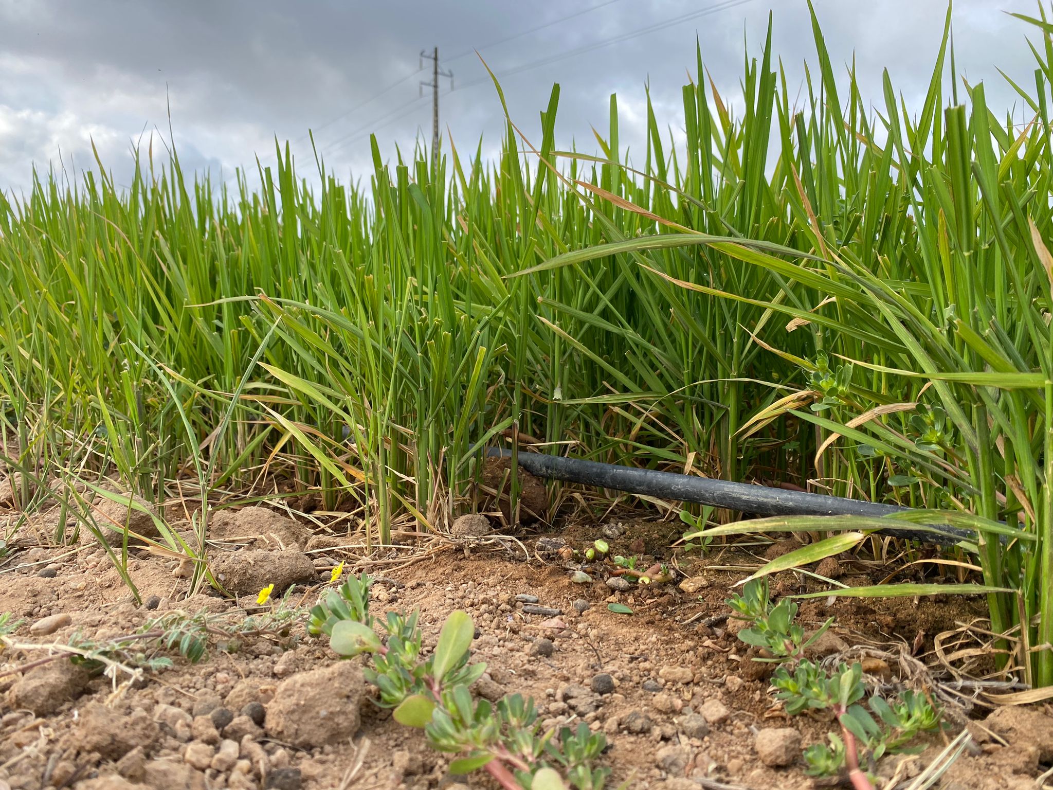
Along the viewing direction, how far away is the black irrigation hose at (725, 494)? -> 69.2 centimetres
